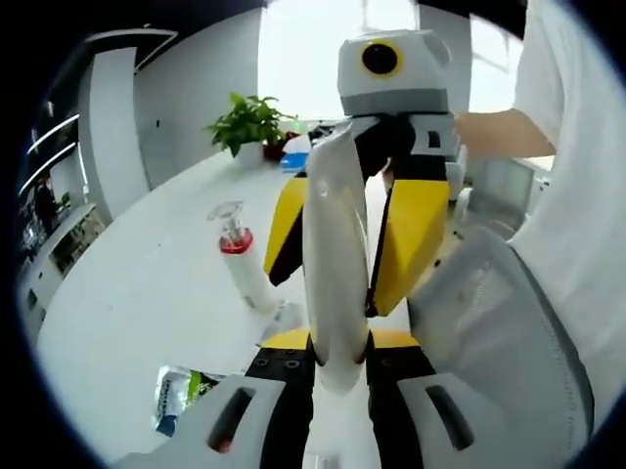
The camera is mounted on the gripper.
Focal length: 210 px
Estimate the distance that separates point (253, 271) and point (194, 234). Answer in centimetres. No need to be exact. Say it as you would aloud. Answer: thirty-four centimetres
Guess how far point (194, 234) is from the lens. Answer in centimetres. No need to be exact. Say it as you would aloud. Answer: forty-five centimetres
Depth of the leafy potted plant seen at (252, 122) from the viewer, in centimetres? No need to be exact. Say it as you would aloud. Answer: seventy-five centimetres
What is the distance between point (168, 324) and the leafy potted plant seen at (252, 122), measured point to point, in centimetres? No need to be exact. Say it as you would aloud. Answer: eighty-four centimetres
i need the depth for point (162, 305)
Answer in centimetres. No need to be exact. Say it as you would aloud. Answer: twenty-seven centimetres
Point (319, 127) and the white cylindrical bottle seen at (245, 259): which one is nearer to the camera? Answer: the white cylindrical bottle seen at (245, 259)
